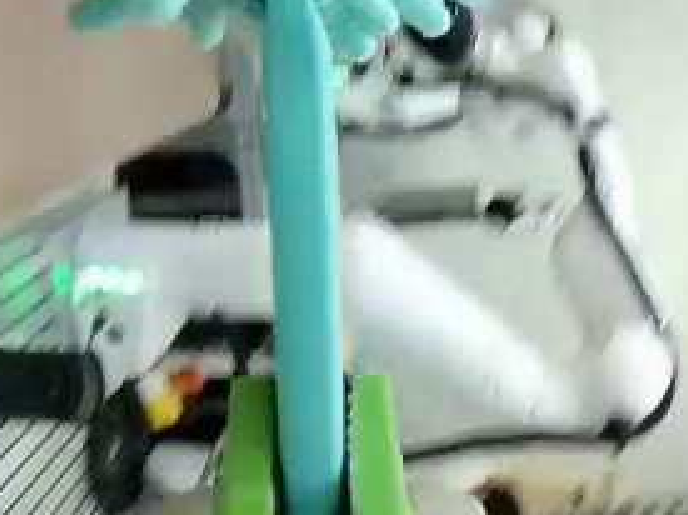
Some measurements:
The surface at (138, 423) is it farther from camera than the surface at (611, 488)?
no
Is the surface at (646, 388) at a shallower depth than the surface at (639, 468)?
yes
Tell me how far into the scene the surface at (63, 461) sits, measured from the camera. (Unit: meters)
1.033 m
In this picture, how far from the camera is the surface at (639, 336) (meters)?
1.003 m
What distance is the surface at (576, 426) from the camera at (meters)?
0.988 m
